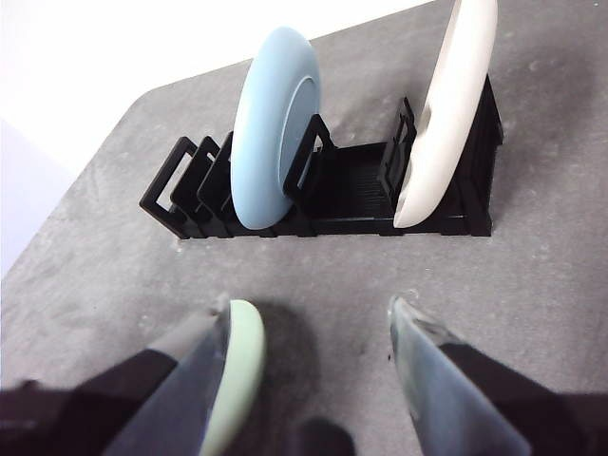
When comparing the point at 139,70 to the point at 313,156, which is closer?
the point at 313,156

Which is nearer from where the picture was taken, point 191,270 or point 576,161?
point 576,161

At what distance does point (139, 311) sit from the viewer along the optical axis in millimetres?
540

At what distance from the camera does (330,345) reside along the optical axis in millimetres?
379

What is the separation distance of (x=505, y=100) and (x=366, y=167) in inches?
6.17

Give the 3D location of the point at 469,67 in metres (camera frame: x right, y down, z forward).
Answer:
(0.093, -0.094, 0.254)

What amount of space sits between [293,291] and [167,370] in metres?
0.352

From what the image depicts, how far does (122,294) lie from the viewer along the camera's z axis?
1.897 ft

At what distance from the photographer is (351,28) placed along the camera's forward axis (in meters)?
0.694

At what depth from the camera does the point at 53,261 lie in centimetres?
73.2

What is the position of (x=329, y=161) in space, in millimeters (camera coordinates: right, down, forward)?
(20, -76, 496)

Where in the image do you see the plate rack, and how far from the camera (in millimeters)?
[355, 196], 460 millimeters

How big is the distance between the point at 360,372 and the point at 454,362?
0.275 meters

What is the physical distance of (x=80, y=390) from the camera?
0.239 feet

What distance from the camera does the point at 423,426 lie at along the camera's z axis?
10.4 centimetres

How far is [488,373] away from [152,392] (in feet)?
0.214

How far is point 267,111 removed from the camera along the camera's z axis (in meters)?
0.343

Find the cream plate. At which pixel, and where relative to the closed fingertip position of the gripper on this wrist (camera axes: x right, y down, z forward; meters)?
(446, 108), offset (0.080, -0.096, 0.121)

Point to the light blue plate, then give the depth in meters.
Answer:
[275, 138], 0.361 meters

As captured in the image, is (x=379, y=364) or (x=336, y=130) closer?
(x=379, y=364)
